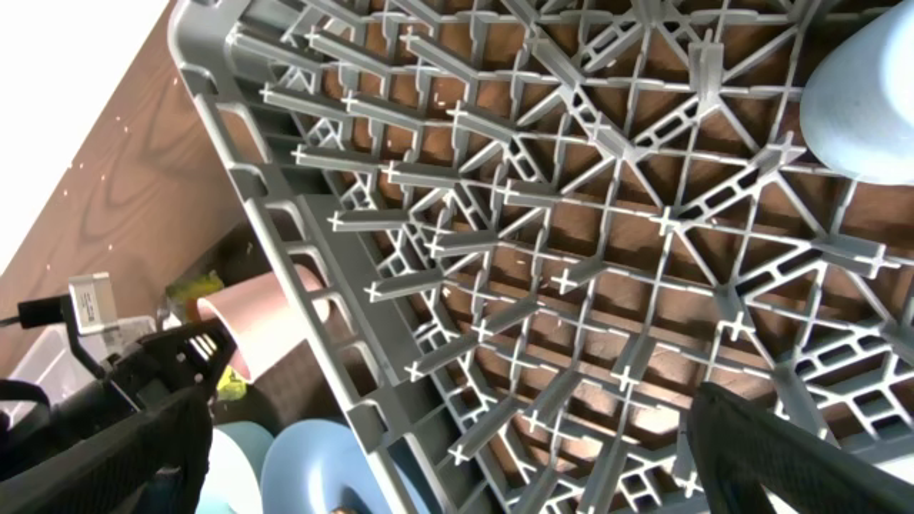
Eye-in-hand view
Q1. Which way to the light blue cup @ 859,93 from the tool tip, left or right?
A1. Right

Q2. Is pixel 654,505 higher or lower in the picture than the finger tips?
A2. Lower

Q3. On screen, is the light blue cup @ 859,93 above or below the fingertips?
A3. Above

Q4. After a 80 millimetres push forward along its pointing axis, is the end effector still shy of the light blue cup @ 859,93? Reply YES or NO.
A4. YES

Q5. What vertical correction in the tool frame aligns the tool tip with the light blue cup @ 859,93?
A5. Up: 55 millimetres

